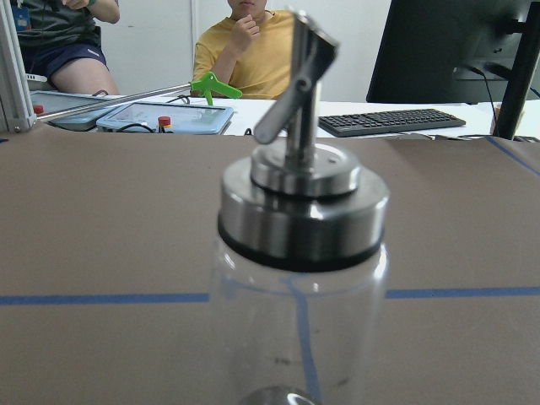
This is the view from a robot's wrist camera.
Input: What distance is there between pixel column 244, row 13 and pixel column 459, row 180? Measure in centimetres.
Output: Around 121 centimetres, point to point.
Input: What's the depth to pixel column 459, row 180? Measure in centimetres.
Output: Roughly 55 centimetres.
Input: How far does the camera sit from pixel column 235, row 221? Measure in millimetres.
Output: 113 millimetres, roughly.
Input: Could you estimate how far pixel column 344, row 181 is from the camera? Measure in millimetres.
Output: It's roughly 110 millimetres from the lens.
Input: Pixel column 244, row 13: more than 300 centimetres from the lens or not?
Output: no
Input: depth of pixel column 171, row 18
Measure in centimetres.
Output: That's 227 centimetres.
